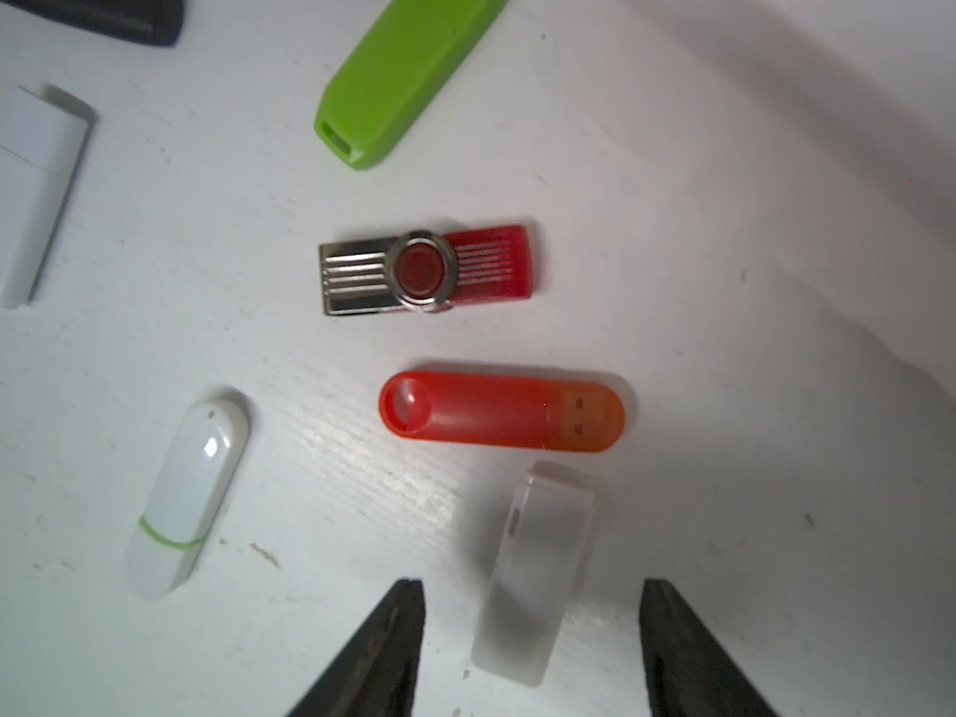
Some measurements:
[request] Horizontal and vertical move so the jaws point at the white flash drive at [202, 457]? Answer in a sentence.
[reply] You'd go 3.4 in left and 0.7 in up.
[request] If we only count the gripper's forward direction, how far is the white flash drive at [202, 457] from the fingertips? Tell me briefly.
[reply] About 1.1 in along the axis.
